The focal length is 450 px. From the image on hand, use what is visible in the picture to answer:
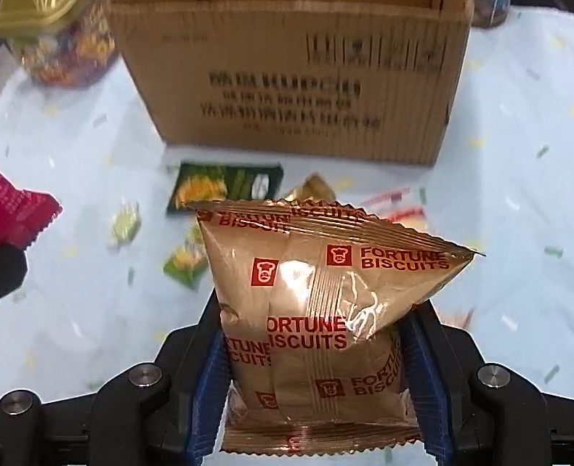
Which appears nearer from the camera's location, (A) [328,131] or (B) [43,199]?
(B) [43,199]

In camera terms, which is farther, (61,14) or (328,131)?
(61,14)

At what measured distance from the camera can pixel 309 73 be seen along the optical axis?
0.877 feet

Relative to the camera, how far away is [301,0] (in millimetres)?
370

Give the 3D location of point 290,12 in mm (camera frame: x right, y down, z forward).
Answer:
(1, -120, 225)

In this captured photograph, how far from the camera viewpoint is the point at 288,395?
0.103 meters

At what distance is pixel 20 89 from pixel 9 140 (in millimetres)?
78

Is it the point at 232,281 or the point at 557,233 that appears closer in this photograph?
the point at 232,281

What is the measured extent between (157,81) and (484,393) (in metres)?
0.296

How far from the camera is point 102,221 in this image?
1.171ft

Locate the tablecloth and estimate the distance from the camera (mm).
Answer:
[566, 193], 314 mm

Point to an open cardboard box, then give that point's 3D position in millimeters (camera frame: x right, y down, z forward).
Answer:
(296, 18), at (4, -118, 228)

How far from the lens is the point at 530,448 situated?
2.21 inches

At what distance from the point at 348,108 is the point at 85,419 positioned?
262 millimetres

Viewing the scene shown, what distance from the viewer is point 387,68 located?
0.821 ft

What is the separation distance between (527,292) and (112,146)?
371 mm

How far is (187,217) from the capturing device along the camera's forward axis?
1.146 feet

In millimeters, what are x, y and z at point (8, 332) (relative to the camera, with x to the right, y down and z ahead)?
(-236, 92, 322)

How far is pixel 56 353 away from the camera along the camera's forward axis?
31.0cm
